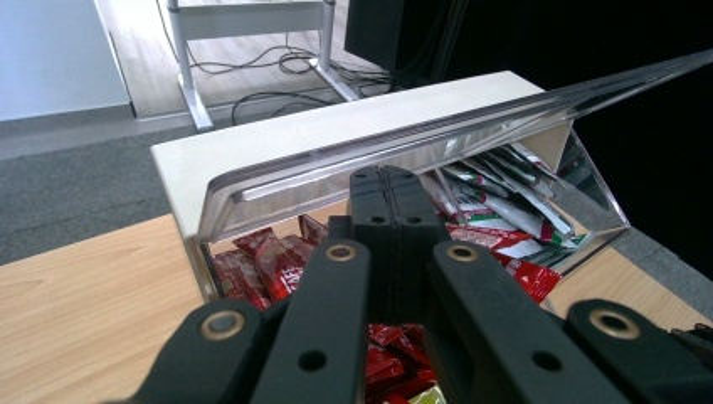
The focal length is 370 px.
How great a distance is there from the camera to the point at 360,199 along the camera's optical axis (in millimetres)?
99

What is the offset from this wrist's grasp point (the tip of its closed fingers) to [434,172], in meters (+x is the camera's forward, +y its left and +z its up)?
(0.105, -0.041, 0.013)

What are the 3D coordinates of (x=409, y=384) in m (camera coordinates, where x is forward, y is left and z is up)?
(0.139, -0.020, -0.070)

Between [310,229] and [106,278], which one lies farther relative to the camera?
[106,278]

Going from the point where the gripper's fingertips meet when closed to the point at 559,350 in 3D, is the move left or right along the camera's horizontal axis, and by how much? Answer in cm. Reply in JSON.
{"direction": "right", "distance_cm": 2.4}

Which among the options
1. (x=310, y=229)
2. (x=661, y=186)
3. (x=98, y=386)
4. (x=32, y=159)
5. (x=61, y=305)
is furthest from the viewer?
(x=32, y=159)

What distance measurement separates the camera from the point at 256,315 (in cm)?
6.2

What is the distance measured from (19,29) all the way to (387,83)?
1612 mm

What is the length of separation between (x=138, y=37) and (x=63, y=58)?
0.911m

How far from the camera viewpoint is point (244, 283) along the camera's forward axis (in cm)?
18.6

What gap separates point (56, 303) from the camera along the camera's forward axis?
0.362m

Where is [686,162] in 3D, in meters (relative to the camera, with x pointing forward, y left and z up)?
(1.034, -0.943, 0.114)

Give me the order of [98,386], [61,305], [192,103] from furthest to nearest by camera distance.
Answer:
[192,103]
[61,305]
[98,386]

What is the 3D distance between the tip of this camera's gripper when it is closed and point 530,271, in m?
0.107

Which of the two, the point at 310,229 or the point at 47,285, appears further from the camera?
the point at 47,285

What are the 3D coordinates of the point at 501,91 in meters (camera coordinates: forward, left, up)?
(0.260, -0.104, 0.079)

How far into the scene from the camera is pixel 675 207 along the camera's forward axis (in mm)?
1100

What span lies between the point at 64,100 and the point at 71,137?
0.144m

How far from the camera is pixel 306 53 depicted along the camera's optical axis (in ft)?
7.513

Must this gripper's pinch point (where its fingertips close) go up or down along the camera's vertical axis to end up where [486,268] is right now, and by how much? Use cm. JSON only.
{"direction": "down", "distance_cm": 1.8}

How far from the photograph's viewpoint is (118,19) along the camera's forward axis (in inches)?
89.23

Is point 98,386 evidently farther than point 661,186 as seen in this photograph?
No

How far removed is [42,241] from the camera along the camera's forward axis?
1.109 metres

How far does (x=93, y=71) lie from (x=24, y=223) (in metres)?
0.642

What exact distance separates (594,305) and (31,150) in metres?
1.834

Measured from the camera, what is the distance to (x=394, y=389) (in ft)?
0.449

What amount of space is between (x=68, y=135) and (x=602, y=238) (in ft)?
5.957
